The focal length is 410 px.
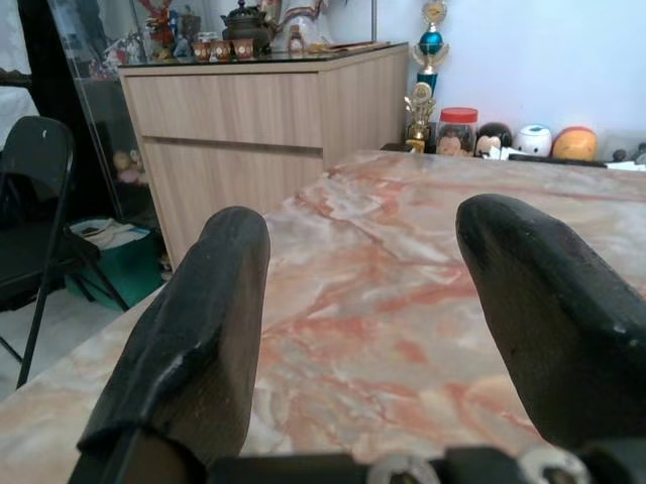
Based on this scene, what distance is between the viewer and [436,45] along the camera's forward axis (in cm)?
116.9

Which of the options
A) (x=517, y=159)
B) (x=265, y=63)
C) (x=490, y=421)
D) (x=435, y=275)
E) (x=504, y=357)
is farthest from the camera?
(x=517, y=159)

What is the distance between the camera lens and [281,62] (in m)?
0.825

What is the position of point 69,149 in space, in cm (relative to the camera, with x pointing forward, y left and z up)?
(105.7, 66.8, 23.3)

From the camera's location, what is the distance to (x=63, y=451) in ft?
0.816

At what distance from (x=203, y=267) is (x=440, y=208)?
509mm

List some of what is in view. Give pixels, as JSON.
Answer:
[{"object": "black folding chair", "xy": [40, 202]}]

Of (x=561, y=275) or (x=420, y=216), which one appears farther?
(x=420, y=216)

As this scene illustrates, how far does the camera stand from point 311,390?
28.0 centimetres

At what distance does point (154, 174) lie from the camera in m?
1.127

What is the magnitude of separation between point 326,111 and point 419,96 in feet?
1.556

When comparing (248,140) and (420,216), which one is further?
(248,140)

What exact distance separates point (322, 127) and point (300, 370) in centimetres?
63.4

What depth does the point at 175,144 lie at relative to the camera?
41.05 inches

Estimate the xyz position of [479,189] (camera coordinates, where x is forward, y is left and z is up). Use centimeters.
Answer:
(60.0, -23.6, 7.3)

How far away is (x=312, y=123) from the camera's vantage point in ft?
2.773

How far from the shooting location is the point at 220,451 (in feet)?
0.242

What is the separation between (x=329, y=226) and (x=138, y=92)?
78.0 cm
